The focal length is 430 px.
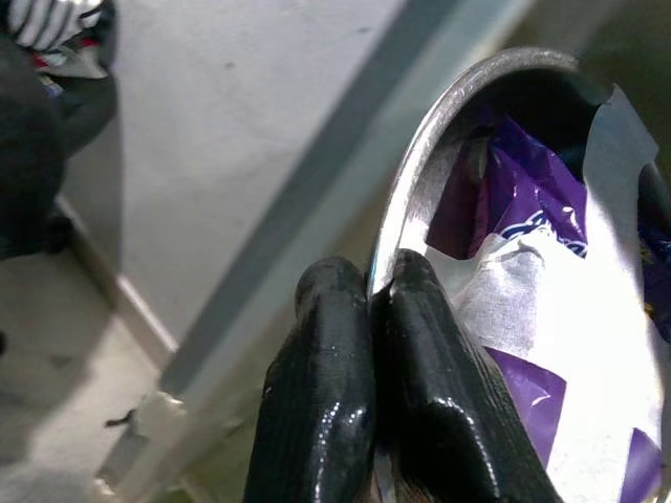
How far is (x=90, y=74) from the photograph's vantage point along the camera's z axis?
2.484 feet

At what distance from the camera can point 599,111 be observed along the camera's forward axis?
0.144 meters

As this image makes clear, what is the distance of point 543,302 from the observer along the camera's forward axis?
11.0 centimetres

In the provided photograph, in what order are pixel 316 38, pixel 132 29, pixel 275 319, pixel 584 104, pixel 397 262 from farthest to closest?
1. pixel 132 29
2. pixel 316 38
3. pixel 275 319
4. pixel 584 104
5. pixel 397 262

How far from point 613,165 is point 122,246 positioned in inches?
39.21

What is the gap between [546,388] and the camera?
10.2 cm

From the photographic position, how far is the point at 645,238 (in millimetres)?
157

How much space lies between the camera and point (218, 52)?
2.381 ft

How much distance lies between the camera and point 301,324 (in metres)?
0.069

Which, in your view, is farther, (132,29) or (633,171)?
(132,29)

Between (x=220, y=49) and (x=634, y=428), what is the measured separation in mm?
768

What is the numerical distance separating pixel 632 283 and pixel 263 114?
25.30 inches

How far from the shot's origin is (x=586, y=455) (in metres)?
0.104

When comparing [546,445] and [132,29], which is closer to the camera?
[546,445]

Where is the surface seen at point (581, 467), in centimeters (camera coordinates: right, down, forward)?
(6.1, 5.4, 10.2)

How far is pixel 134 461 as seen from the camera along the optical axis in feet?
0.935

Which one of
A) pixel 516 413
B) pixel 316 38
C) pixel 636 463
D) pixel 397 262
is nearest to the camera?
pixel 516 413

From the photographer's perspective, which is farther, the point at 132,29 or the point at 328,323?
the point at 132,29

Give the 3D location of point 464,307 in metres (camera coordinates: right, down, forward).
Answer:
(0.034, 0.016, 0.109)

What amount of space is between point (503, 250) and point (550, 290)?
0.016 meters

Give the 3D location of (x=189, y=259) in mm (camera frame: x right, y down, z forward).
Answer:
(-288, 27, 856)

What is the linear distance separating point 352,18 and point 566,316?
1.893ft

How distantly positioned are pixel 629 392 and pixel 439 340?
0.090 meters
